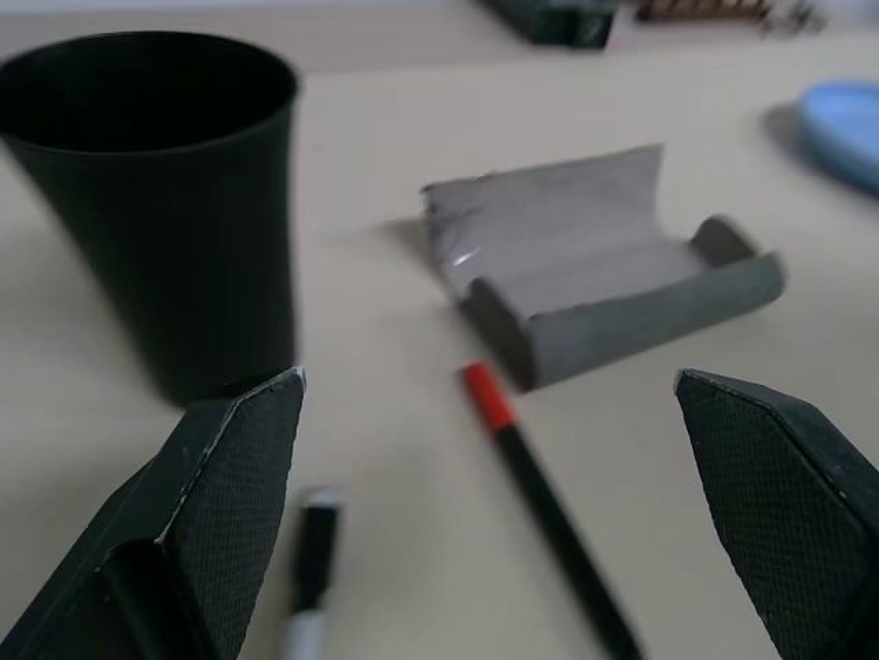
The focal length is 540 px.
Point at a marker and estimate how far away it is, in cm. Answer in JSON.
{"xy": [322, 505], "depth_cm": 17.6}
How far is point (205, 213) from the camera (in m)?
0.14
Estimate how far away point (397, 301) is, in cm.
25.2
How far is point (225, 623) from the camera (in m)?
0.07
